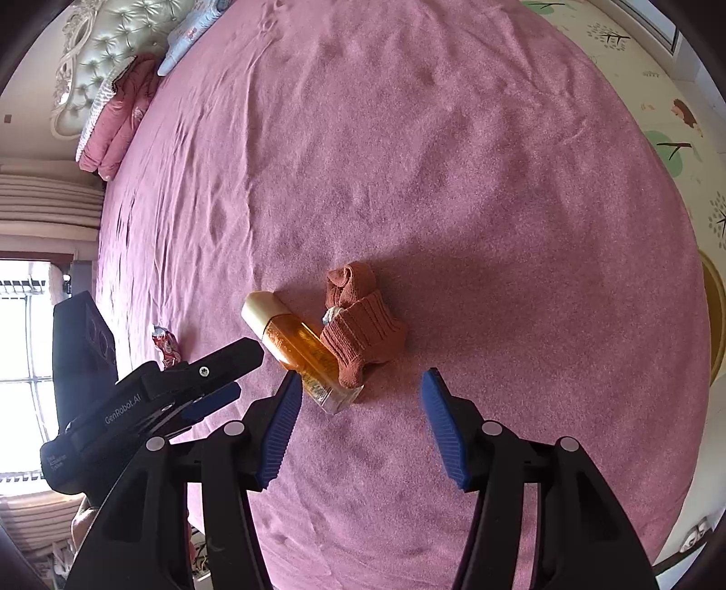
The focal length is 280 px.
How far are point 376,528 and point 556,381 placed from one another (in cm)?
19.5

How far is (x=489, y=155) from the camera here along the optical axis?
156mm

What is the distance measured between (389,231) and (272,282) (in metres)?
0.121

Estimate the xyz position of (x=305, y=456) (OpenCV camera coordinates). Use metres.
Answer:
(-0.052, 0.141, 0.229)

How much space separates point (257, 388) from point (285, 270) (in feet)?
0.402

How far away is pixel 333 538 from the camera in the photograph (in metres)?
0.217

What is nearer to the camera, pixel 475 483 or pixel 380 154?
pixel 475 483

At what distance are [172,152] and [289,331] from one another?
537 millimetres

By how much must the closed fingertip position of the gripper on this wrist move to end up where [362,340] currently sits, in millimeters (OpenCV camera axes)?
(-1, -17, 25)

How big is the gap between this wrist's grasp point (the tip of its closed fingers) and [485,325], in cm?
8.6

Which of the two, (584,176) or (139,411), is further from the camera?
(584,176)

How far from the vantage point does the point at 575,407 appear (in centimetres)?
12.8

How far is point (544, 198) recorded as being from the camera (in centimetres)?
14.2

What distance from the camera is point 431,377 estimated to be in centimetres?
11.1

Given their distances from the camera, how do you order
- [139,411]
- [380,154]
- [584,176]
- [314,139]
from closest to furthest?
[139,411] → [584,176] → [380,154] → [314,139]

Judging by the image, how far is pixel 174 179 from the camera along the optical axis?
400mm

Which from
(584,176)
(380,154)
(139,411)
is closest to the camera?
(139,411)

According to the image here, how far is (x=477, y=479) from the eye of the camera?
0.062 meters

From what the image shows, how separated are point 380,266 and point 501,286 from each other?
3.31 inches

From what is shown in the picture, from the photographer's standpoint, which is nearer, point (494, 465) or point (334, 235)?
point (494, 465)

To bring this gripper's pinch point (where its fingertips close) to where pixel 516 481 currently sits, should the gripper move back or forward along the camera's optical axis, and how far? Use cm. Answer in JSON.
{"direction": "back", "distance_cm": 7.6}

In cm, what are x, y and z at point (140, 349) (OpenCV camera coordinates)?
(-51.3, 10.3, 49.1)

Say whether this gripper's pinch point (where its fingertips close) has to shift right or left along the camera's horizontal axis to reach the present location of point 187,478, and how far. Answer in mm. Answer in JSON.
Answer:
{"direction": "left", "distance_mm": 55}

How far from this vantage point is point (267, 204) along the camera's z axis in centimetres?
25.5

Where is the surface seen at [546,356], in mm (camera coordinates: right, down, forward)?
(113, 32, 140)

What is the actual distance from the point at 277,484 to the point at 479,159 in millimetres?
360

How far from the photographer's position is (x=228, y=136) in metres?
0.303
